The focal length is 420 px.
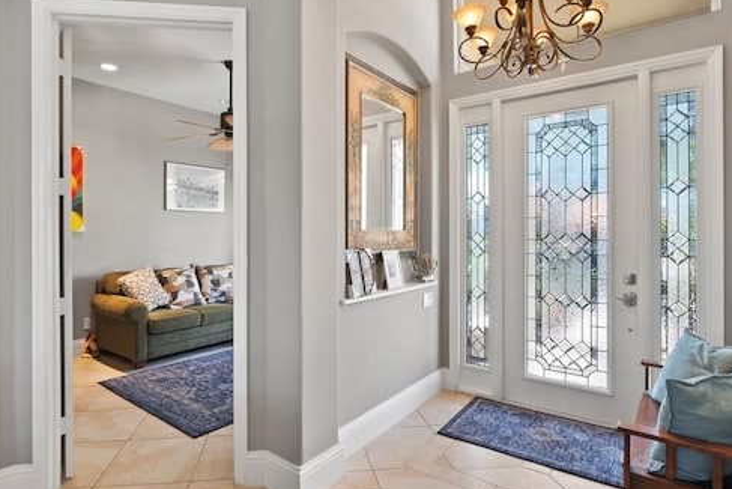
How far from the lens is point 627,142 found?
300cm

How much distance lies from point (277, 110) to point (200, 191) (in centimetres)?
412

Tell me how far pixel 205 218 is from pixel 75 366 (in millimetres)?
2429

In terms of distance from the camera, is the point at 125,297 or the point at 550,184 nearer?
the point at 550,184

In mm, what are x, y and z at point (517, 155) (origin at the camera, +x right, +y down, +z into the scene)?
(1145, -681, 3362)

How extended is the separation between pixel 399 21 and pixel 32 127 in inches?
95.2

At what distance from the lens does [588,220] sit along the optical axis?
3.13 m

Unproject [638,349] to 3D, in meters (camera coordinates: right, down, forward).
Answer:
(1.78, 0.69, 2.98)

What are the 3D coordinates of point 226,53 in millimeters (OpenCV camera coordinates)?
(-1325, -1797, 3875)

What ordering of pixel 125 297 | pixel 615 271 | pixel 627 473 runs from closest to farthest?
pixel 627 473 < pixel 615 271 < pixel 125 297

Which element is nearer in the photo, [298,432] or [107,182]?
[298,432]

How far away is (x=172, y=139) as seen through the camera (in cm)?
504

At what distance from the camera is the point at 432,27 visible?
139 inches

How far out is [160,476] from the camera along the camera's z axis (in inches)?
88.8

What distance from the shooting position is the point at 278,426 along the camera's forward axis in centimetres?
214

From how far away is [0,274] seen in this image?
6.15ft

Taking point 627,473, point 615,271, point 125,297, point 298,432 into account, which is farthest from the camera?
point 125,297

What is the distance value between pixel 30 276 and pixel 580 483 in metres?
3.02

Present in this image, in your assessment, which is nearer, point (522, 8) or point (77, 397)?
point (522, 8)

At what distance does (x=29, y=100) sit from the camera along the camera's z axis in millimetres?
1904

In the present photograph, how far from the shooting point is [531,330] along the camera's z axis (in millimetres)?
3371

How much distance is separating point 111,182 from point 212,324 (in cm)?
204

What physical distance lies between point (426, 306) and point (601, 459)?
56.7 inches
